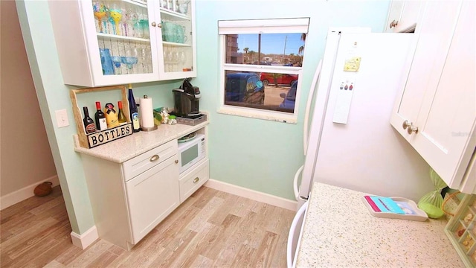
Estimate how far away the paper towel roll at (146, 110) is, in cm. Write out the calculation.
Edges: (145, 95), (147, 129)
Physical size ≈ 30.3 cm
Apparent size = √((147 - 145)² + (129 - 95)²) = 34 px
Focal length ≈ 220 px
Distance = focal length · physical size / apparent size = 220 · 30.3 / 34 = 196.1 cm
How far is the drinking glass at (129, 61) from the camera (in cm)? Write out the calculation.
Edges: (129, 46), (129, 73)
Physical size ≈ 22.4 cm
Apparent size = 73 - 46 = 27 px
Distance = focal length · physical size / apparent size = 220 · 22.4 / 27 = 182.5 cm
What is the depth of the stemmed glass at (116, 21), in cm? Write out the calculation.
Edges: (114, 5), (118, 35)
Physical size ≈ 22.1 cm
Apparent size = √((118 - 114)² + (35 - 5)²) = 30 px
Distance = focal length · physical size / apparent size = 220 · 22.1 / 30 = 162.1 cm
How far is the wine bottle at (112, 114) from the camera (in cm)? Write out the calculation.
Edges: (108, 102), (114, 127)
Physical size ≈ 20.3 cm
Apparent size = √((114 - 108)² + (127 - 102)²) = 26 px
Distance = focal length · physical size / apparent size = 220 · 20.3 / 26 = 171.8 cm
